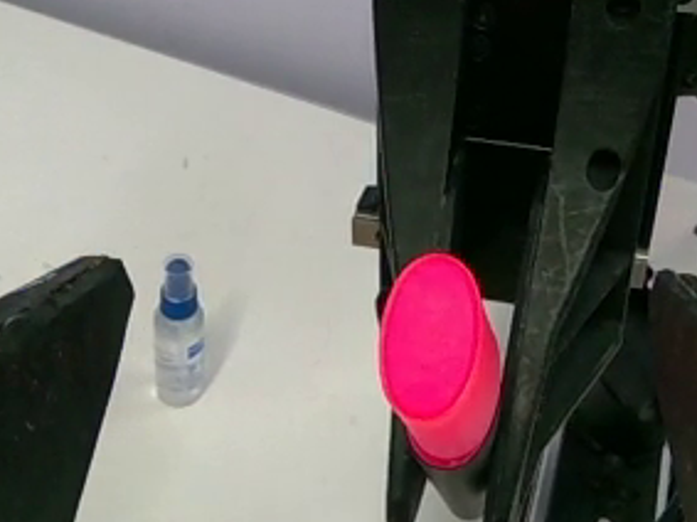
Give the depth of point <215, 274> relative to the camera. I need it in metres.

0.746 metres

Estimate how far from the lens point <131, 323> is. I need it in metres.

0.707 metres

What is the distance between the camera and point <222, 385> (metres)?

0.683 metres

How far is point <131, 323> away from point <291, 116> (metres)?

0.263 metres

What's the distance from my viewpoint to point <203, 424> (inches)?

26.0 inches

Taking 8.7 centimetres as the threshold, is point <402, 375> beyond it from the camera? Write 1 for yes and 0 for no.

1

